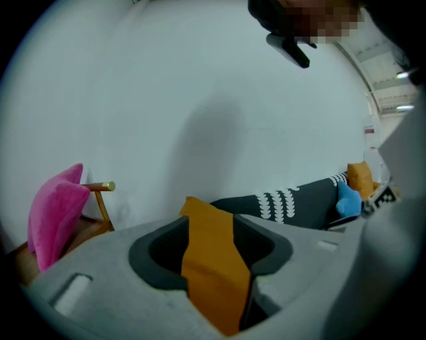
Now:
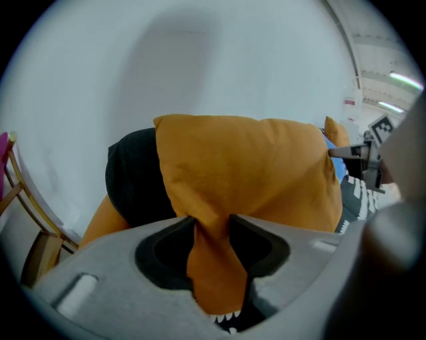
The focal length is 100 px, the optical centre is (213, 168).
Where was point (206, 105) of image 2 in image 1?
[267, 182]
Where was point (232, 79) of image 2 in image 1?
[282, 162]
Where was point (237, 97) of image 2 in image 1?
[285, 173]
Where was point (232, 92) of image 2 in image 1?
[282, 171]
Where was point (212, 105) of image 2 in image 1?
[270, 181]
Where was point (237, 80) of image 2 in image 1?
[285, 162]
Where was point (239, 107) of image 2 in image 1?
[286, 180]
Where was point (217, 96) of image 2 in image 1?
[273, 175]
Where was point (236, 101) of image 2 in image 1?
[284, 176]
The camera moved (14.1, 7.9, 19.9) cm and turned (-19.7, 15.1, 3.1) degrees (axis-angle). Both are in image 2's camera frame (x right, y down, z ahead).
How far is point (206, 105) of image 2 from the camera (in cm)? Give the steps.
In image 1: (267, 182)
Lens distortion: too large to triangulate
Depth ≈ 25.8 cm
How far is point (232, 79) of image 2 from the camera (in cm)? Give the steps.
In image 1: (282, 162)
Lens distortion: too large to triangulate
Depth ≈ 24.0 cm
